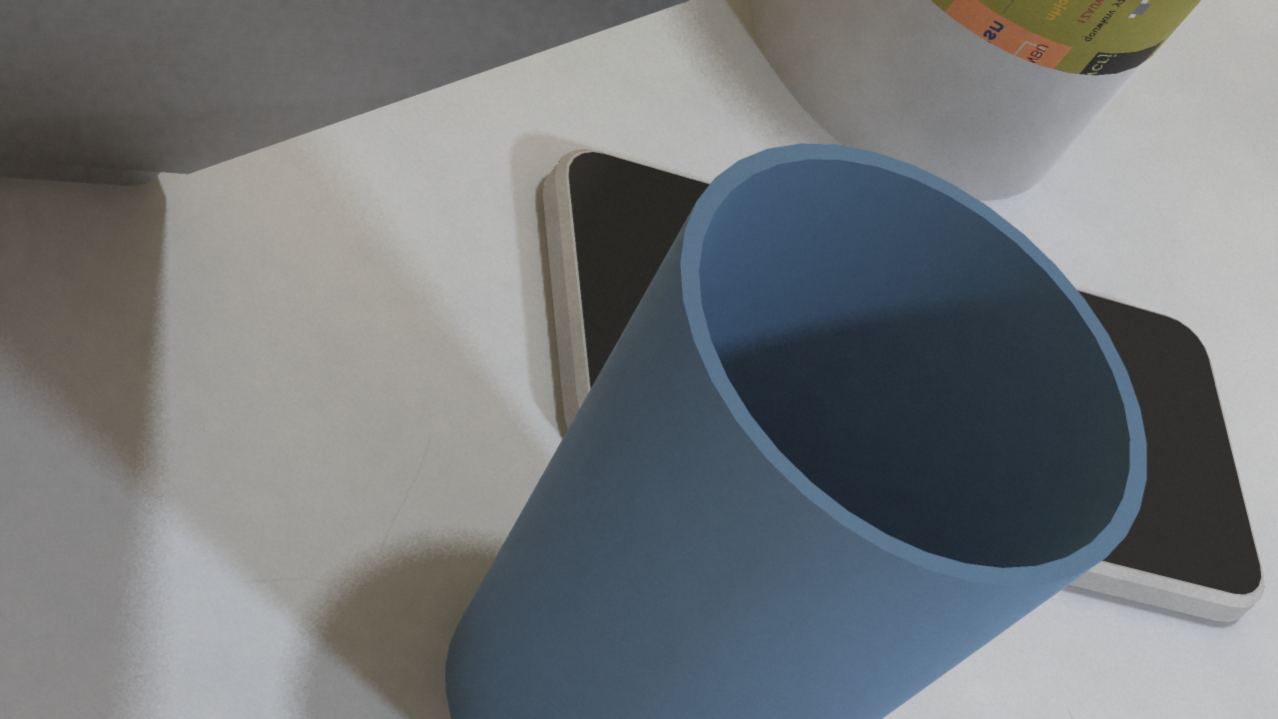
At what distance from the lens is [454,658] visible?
551 mm

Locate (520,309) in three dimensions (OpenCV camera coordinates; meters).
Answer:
(-0.021, -0.009, 0.614)

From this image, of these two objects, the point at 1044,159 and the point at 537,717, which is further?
the point at 1044,159

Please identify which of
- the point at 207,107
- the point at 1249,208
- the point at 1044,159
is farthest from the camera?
the point at 1249,208

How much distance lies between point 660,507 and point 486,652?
6.1 cm

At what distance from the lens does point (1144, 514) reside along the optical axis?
0.650 m

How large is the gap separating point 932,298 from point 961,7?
0.138 m

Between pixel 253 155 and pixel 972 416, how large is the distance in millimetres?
145

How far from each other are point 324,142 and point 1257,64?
0.256 meters

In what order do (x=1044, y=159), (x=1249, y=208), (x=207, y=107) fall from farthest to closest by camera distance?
(x=1249, y=208) → (x=1044, y=159) → (x=207, y=107)

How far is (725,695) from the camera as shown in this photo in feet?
1.651

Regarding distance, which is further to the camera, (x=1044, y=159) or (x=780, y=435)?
(x=1044, y=159)

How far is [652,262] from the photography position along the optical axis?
0.626 m

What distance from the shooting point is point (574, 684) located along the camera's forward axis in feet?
1.701

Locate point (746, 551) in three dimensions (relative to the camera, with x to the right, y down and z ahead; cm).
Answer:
(1.5, 2.7, 48.0)

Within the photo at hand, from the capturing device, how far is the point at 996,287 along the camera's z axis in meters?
0.528

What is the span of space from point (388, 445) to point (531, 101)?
0.097 metres

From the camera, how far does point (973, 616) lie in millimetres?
484

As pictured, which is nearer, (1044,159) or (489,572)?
(489,572)

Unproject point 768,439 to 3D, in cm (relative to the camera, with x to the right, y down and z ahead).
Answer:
(1.8, 1.1, 47.1)

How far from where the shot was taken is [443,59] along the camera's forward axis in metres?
0.494

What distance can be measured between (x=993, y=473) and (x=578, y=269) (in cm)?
11.0

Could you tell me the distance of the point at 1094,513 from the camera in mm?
505
